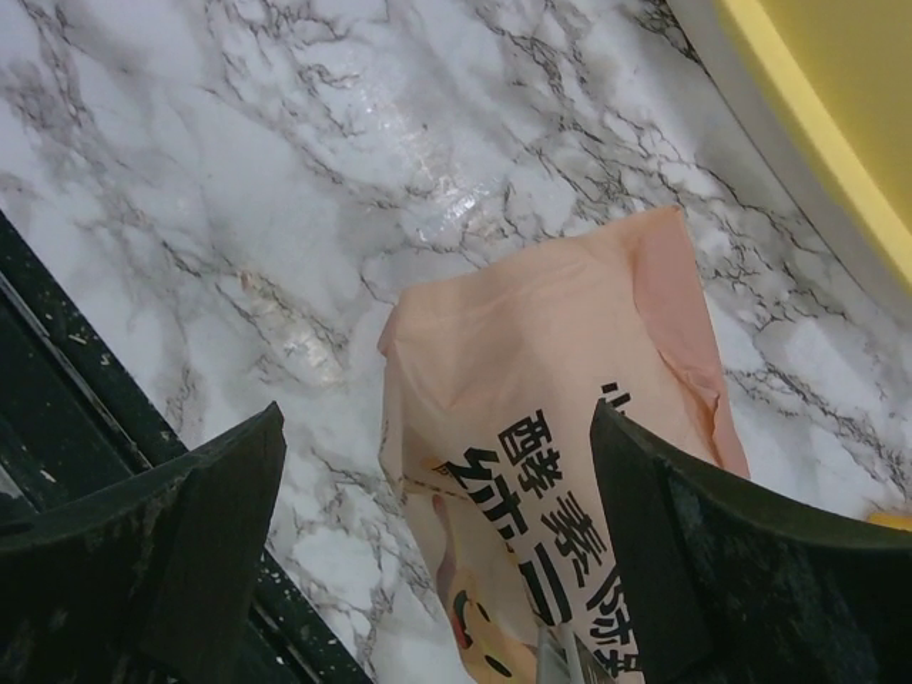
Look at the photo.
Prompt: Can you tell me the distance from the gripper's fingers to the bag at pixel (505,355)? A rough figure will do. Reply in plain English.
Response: The Euclidean distance from the gripper fingertips to the bag at pixel (505,355) is 0.03 meters.

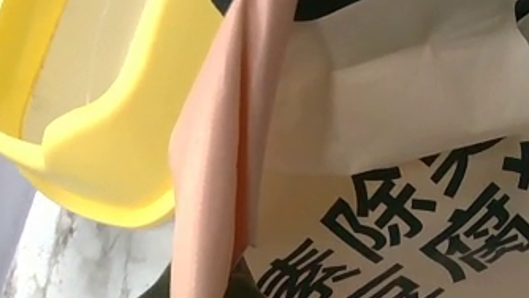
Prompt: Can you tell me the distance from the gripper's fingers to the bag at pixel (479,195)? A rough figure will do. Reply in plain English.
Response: The Euclidean distance from the gripper fingertips to the bag at pixel (479,195) is 0.07 meters.

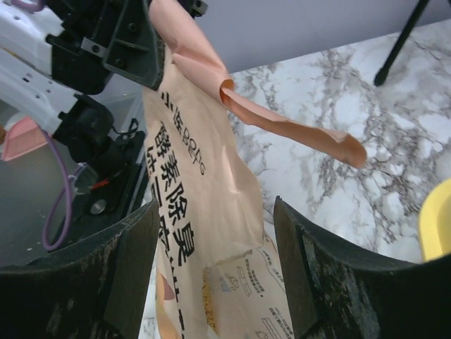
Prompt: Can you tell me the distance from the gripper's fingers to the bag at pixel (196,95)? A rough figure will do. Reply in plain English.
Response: The Euclidean distance from the gripper fingertips to the bag at pixel (196,95) is 0.06 meters.

